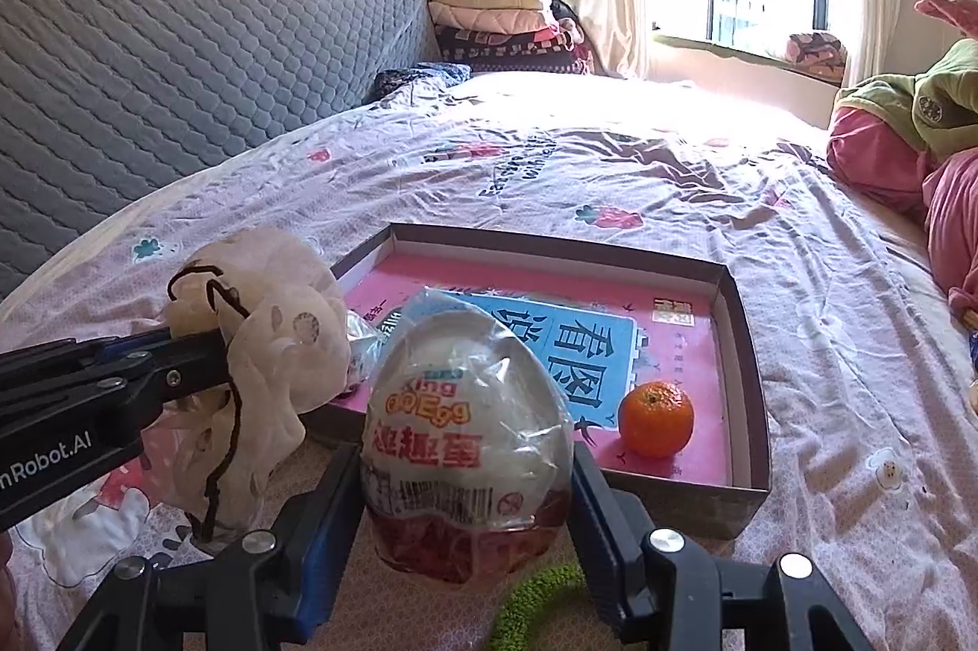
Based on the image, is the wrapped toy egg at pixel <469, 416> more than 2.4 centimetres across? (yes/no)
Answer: yes
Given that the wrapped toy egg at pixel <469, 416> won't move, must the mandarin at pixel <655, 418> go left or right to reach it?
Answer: left
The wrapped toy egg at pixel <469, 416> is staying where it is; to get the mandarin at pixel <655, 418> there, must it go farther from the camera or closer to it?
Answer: closer
